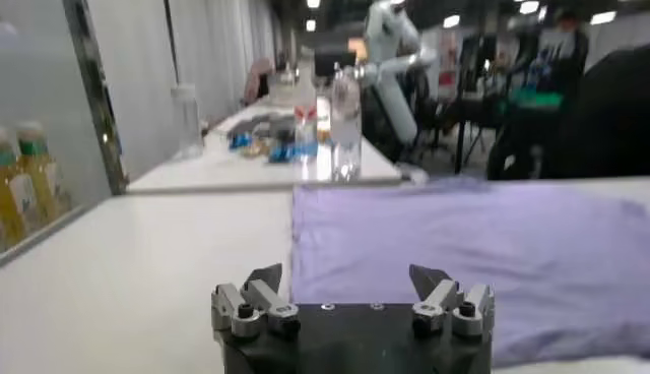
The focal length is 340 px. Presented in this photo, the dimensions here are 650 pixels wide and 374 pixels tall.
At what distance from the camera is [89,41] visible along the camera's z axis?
0.654 metres

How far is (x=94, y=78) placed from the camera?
662 mm
